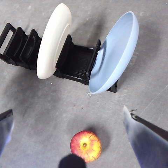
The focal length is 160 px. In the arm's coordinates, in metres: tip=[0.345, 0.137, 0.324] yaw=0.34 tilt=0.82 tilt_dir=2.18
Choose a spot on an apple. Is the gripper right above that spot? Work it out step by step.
Apple: at (85, 146)
Where the gripper would land: (99, 138)
Error right in the image ~ -0.029 m
Error up in the image ~ -0.017 m
Image right, in the arm's axes = (cos(yaw), sin(yaw)) = (cos(0.34), sin(0.34)) = (0.943, 0.333)
Image up, in the arm's axes = (-sin(yaw), cos(yaw)) = (-0.333, 0.943)
Move = error right * image right + error up * image up = -0.029 * (0.943, 0.333) + (-0.017) * (-0.333, 0.943) = (-0.022, -0.026) m
Goal = tip + move = (0.345, 0.137) + (-0.022, -0.026) = (0.323, 0.111) m
Length of the move = sqrt((-0.022)**2 + (-0.026)**2) = 0.034 m
Lined up (within 0.02 m)? 0.034 >= 0.02, so no
